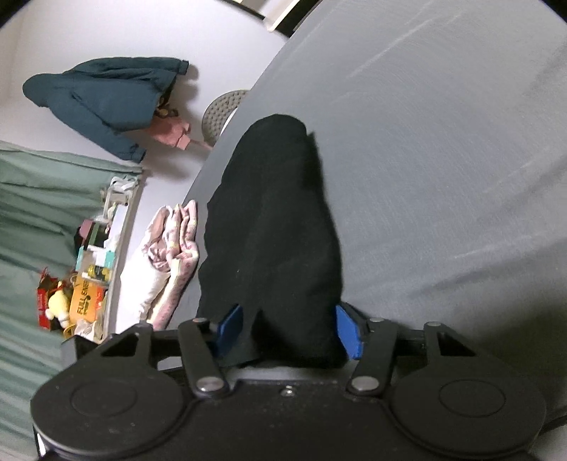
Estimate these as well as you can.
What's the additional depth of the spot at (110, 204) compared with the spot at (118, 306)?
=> Approx. 28.6 cm
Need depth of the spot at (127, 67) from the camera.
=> Approx. 91.7 cm
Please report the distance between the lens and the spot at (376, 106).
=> Approx. 16.3 cm
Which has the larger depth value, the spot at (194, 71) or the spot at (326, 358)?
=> The spot at (194, 71)
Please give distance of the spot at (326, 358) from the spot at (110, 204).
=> Approx. 142.4 cm
